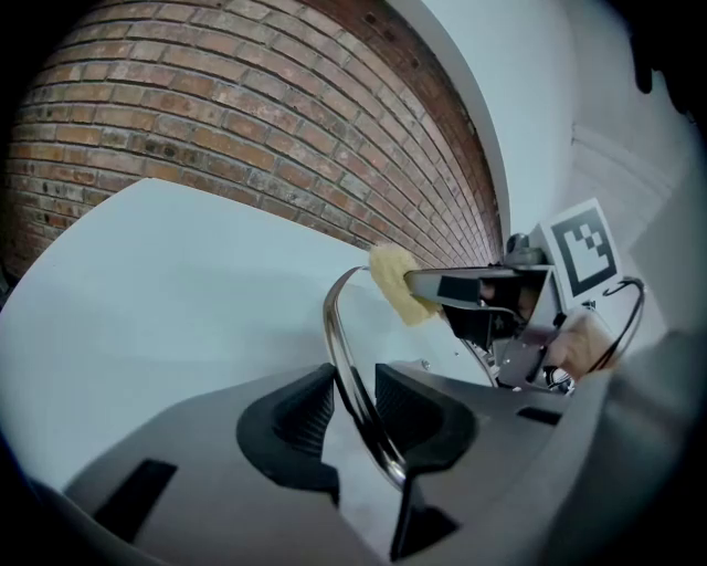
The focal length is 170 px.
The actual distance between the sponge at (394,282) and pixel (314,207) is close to 18.0 inches.
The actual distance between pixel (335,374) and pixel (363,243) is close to 26.0 inches.
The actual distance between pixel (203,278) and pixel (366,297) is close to 9.6 inches.
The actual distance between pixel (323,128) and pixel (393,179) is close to 12.1 inches.
